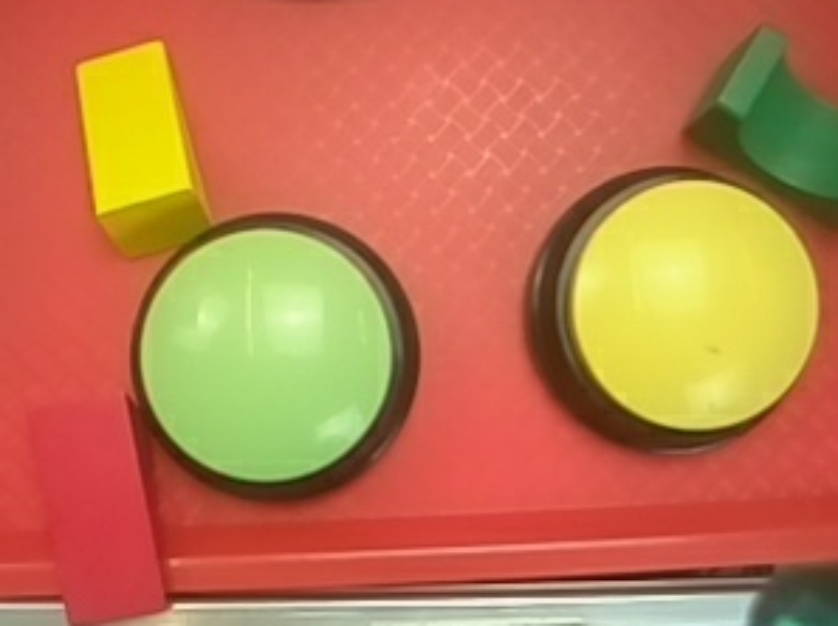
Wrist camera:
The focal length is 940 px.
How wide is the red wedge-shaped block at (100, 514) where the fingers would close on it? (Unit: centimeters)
3.1 cm.
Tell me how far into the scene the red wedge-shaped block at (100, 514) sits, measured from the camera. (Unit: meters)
0.266 m.
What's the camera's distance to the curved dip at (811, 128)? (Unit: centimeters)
27.8 cm.
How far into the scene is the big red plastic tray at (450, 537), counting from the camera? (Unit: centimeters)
28.5 cm.
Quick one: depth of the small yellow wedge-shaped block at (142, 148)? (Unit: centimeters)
27.3 cm.
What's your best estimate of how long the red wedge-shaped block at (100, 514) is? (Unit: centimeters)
6.3 cm.
